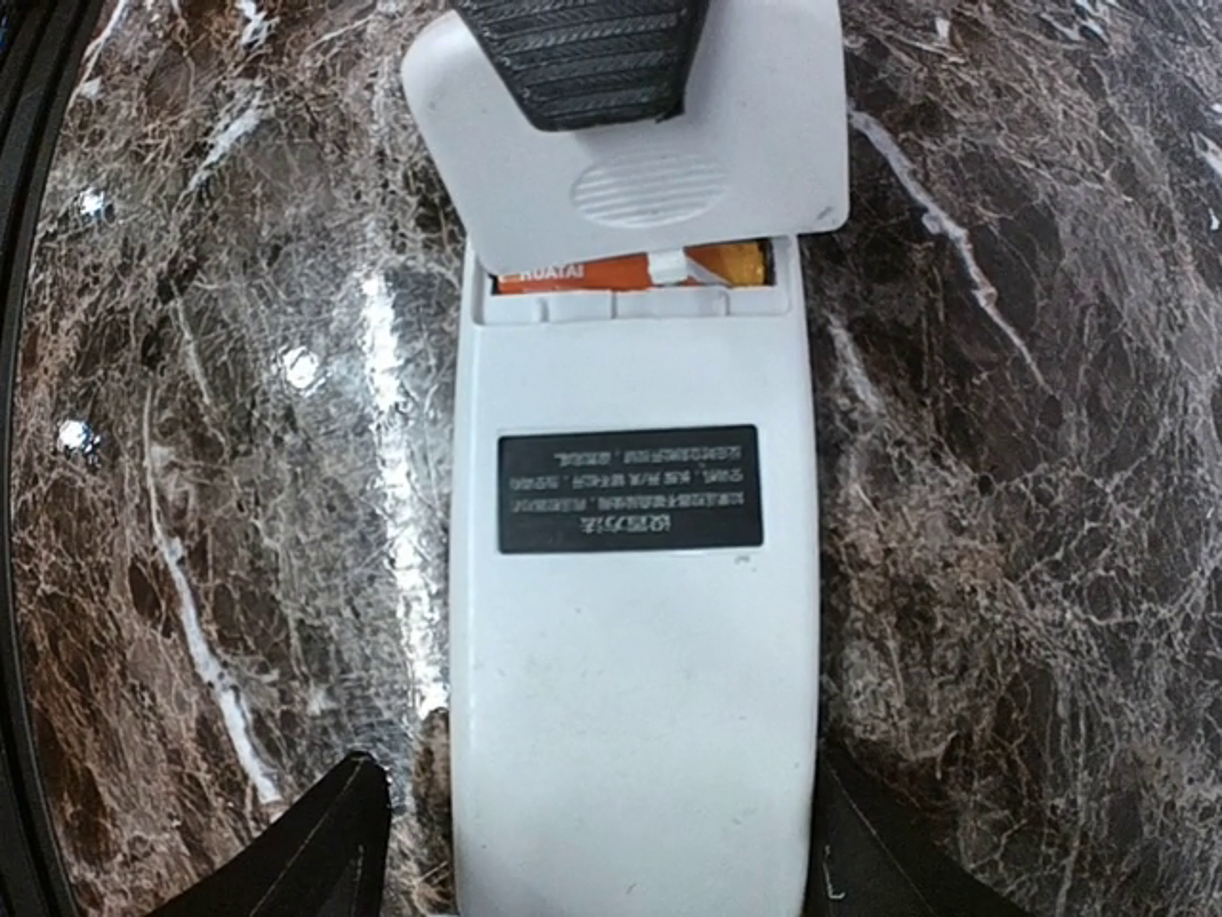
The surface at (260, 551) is 0 inches above the table.
